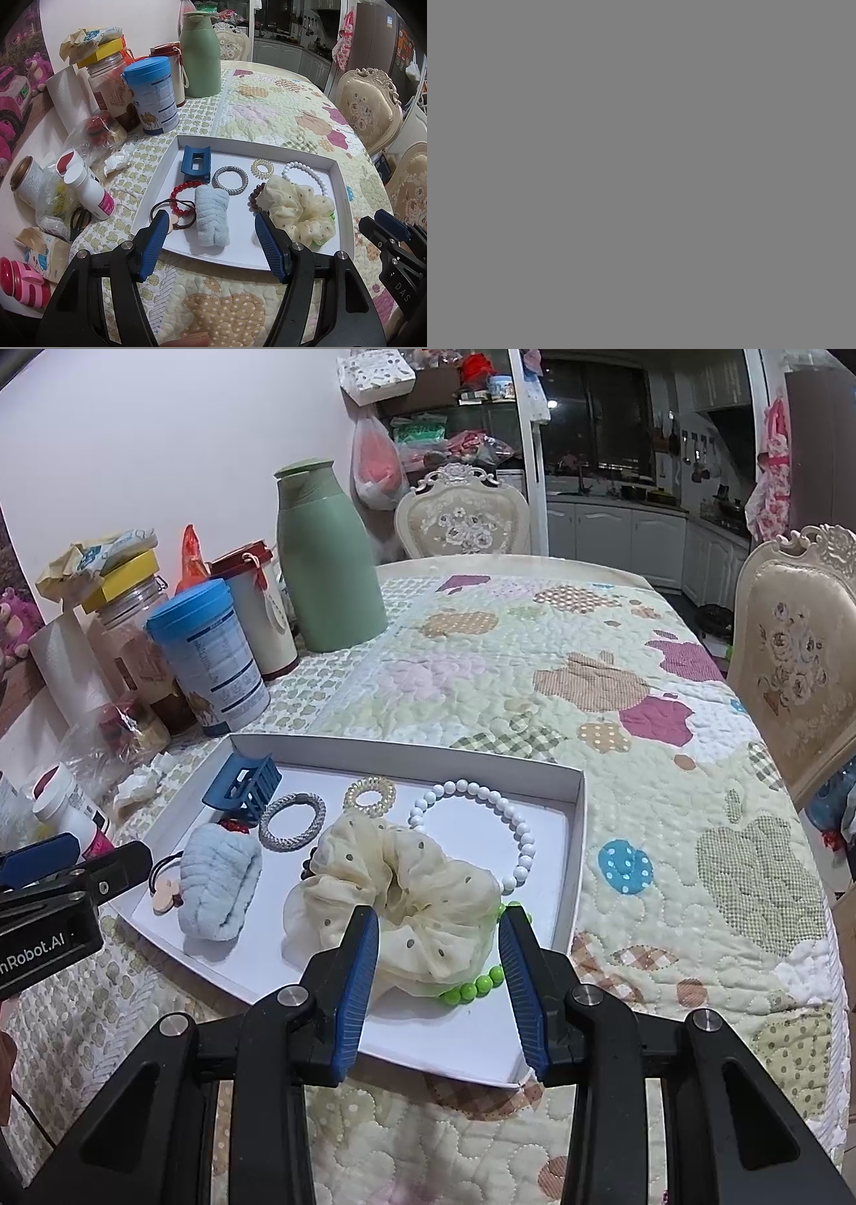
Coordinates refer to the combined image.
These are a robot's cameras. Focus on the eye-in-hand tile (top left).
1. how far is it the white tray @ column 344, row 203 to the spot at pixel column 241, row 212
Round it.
~20 centimeters
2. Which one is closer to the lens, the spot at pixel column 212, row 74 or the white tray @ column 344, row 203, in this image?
the white tray @ column 344, row 203
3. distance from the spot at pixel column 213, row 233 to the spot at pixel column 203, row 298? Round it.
~10 centimeters
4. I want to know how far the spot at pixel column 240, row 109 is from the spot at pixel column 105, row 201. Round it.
~40 centimeters
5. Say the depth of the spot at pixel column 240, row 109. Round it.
~43 centimeters
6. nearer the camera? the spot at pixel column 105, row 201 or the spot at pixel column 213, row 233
the spot at pixel column 213, row 233
